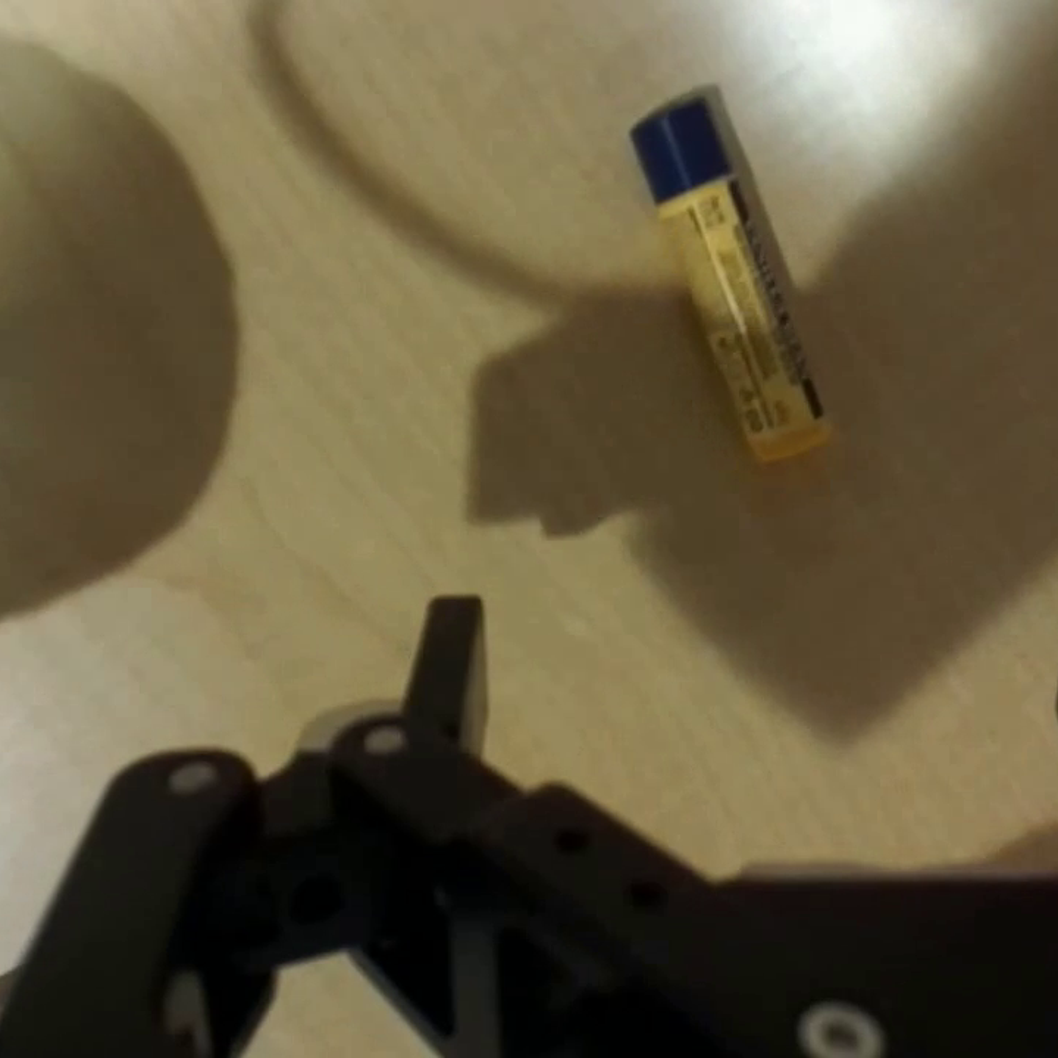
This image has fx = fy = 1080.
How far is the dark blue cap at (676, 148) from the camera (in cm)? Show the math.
Real size ~ 1.5 cm
Edges: (639, 163), (717, 133)
Apparent size = sqrt((717 - 639)**2 + (163 - 133)**2) = 84 px
Distance from the camera = focal length * real size / apparent size = 1080 * 1.5 / 84 = 19.3 cm
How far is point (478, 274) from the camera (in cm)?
20.1
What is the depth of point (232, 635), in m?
0.20
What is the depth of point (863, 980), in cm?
7.5
